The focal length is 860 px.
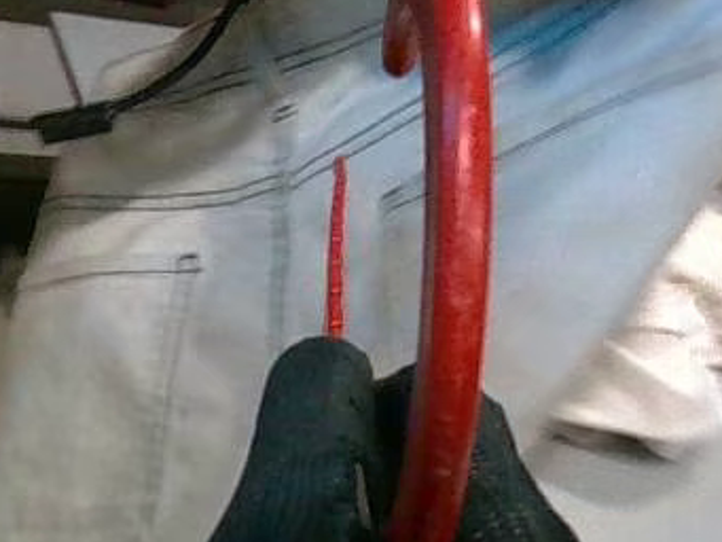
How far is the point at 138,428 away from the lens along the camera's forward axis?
36.4 centimetres

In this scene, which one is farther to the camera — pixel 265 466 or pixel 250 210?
pixel 250 210

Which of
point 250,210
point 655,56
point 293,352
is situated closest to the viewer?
point 293,352

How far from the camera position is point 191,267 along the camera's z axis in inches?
14.72

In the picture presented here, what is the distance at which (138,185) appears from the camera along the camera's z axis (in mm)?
397

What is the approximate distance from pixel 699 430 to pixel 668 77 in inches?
7.85

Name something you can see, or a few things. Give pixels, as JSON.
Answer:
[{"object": "pale garment", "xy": [259, 329]}]

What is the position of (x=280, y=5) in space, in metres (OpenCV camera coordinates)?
(-0.036, -0.117, 0.380)

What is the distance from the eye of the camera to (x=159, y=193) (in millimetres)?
392

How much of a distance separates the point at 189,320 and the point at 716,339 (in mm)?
403

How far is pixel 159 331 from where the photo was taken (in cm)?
36.9

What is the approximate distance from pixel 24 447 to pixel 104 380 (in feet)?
0.192

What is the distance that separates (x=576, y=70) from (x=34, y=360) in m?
0.272

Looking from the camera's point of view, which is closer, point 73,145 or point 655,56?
point 655,56

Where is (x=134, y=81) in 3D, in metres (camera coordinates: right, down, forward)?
(-0.110, -0.091, 0.410)

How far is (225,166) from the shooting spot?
1.248ft

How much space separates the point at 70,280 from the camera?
0.392m

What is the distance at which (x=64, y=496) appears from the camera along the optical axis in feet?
1.229
